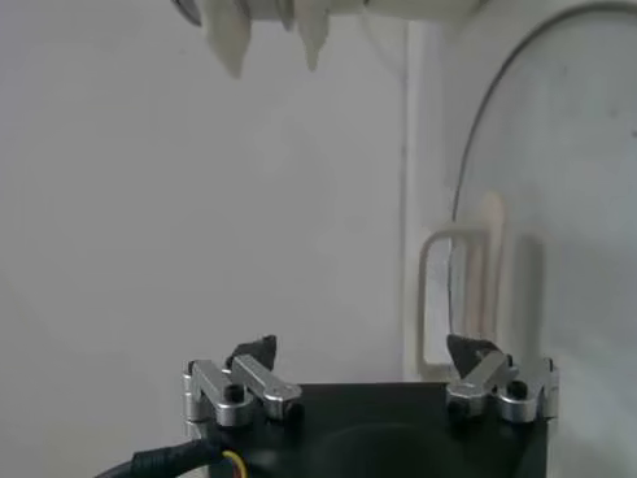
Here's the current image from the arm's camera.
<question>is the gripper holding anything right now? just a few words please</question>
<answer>no, nothing</answer>
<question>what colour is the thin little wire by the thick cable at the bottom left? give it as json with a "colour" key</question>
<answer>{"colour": "yellow"}</answer>
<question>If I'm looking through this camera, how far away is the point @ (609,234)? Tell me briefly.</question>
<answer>About 16.7 cm from the camera.</answer>
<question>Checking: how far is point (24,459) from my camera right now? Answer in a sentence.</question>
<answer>It's 65.7 cm away.</answer>
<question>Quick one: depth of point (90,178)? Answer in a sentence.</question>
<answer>I'd estimate 62.0 cm.</answer>
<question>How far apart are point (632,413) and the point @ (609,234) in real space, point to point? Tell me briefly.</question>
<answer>About 7.0 cm.</answer>
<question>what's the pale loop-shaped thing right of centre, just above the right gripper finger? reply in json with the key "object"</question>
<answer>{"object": "handle"}</answer>
